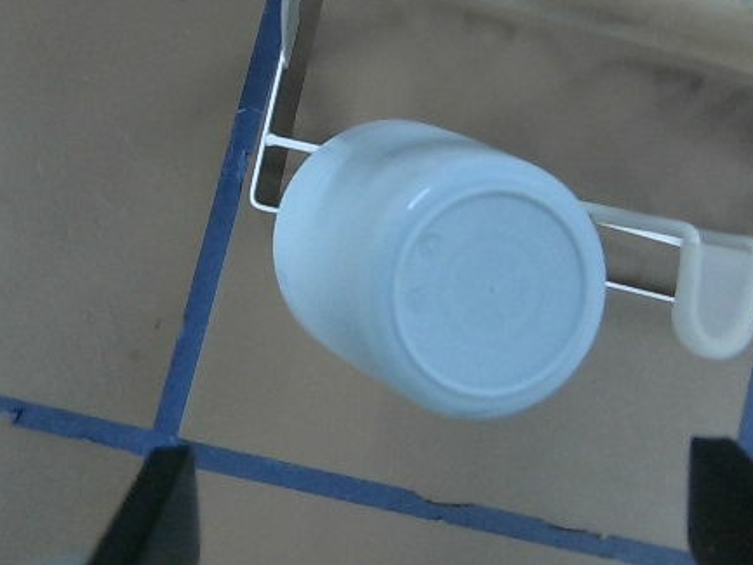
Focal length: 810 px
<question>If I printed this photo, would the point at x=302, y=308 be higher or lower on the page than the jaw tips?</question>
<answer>Higher</answer>
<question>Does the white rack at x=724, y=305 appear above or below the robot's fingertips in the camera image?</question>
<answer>Above</answer>
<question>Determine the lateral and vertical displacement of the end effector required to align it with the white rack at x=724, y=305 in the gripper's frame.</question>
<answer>Right: 0.065 m; up: 0.025 m</answer>
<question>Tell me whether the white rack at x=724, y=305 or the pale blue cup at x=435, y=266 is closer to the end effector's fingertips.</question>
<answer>The pale blue cup</answer>
